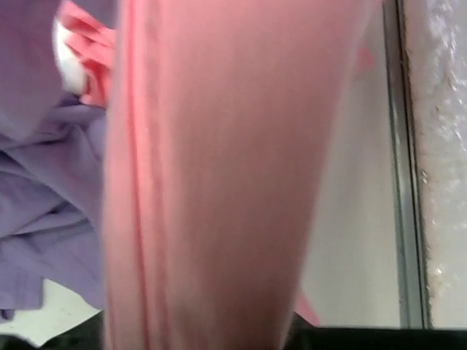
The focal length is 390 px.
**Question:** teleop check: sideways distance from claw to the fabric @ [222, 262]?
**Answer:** right by 6 millimeters

